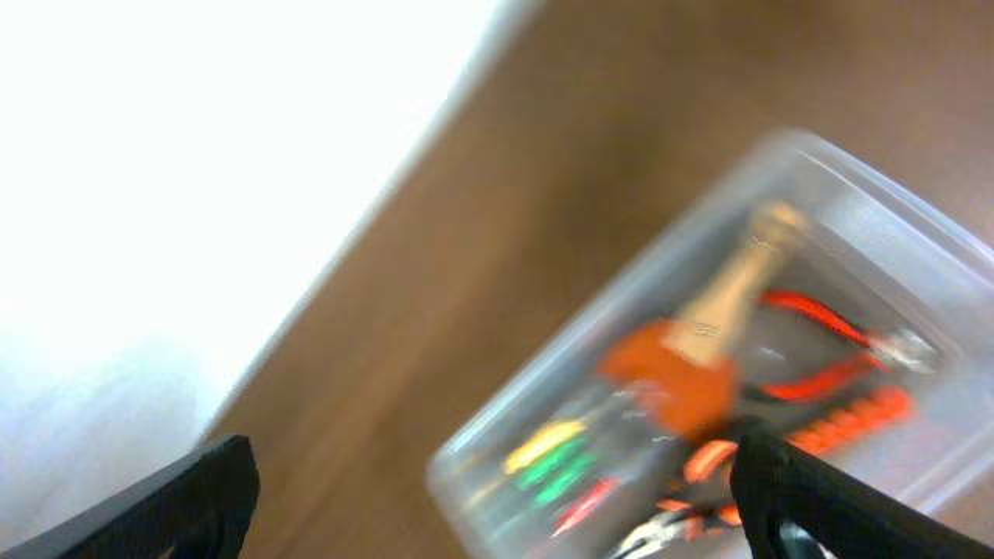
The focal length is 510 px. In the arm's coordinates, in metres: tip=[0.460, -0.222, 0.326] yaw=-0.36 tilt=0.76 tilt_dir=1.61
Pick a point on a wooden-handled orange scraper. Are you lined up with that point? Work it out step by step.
Wooden-handled orange scraper: at (671, 362)
Spot straight below the gripper: (642, 416)
Offset right in the picture ≈ 0.024 m
Offset up in the picture ≈ 0.041 m
Picture right, in the arm's axes = (cos(yaw), sin(yaw)) = (cos(-0.36), sin(-0.36)) = (0.936, -0.352)
Picture up, in the arm's axes = (-sin(yaw), cos(yaw)) = (0.352, 0.936)
Move = offset right * picture right + offset up * picture up = 0.024 * (0.936, -0.352) + 0.041 * (0.352, 0.936) = (0.037, 0.030) m
Target = tip + move = (0.460, -0.222) + (0.037, 0.030) = (0.497, -0.192) m
Distance to move = sqrt(0.037^2 + 0.030^2) = 0.048 m
Lined up (within 0.02 m)? 0.048 >= 0.02, so no
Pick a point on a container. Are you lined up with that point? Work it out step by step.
Container: at (889, 261)
Spot straight below the gripper: (642, 416)
Offset right in the picture ≈ 0.179 m
Offset up in the picture ≈ 0.110 m
Picture right, in the arm's axes = (cos(yaw), sin(yaw)) = (cos(-0.36), sin(-0.36)) = (0.936, -0.352)
Picture up, in the arm's axes = (-sin(yaw), cos(yaw)) = (0.352, 0.936)
Move = offset right * picture right + offset up * picture up = 0.179 * (0.936, -0.352) + 0.110 * (0.352, 0.936) = (0.206, 0.040) m
Target = tip + move = (0.460, -0.222) + (0.206, 0.040) = (0.666, -0.182) m
Distance to move = sqrt(0.206^2 + 0.040^2) = 0.210 m
Lined up (within 0.02 m)? 0.210 >= 0.02, so no
